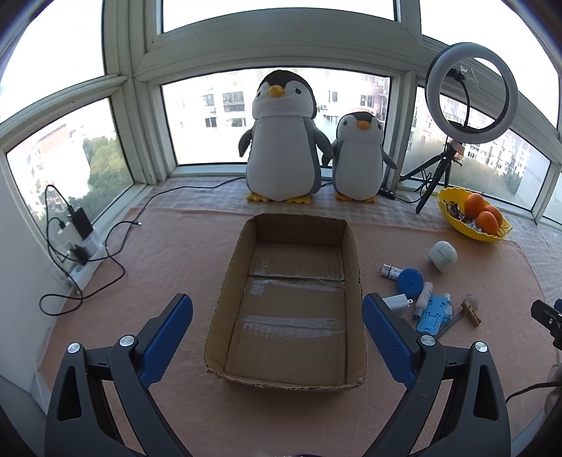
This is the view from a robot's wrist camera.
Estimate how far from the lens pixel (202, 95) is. 48.4 cm.
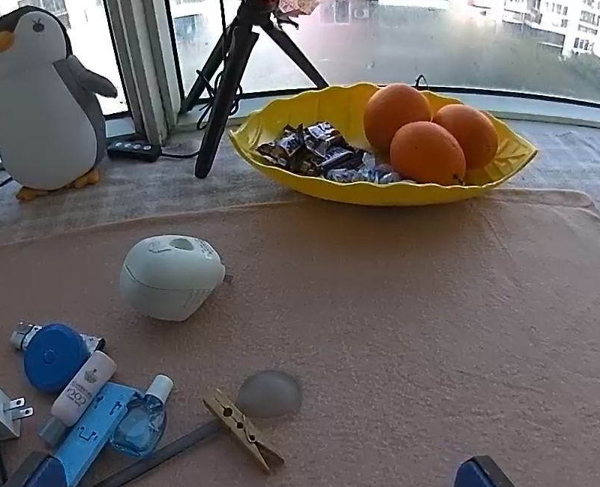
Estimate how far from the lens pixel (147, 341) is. 31.0 cm.
